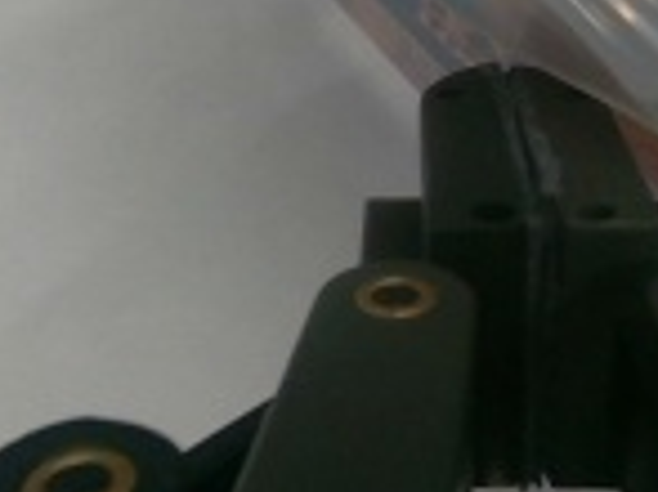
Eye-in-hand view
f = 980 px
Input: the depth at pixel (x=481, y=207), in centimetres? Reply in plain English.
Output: The depth is 8.7cm.
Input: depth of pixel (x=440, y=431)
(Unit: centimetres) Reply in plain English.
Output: About 6.4cm from the camera.
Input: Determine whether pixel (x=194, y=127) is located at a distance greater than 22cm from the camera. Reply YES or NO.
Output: NO
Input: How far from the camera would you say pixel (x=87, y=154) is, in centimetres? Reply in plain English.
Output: Maybe 13.5cm.
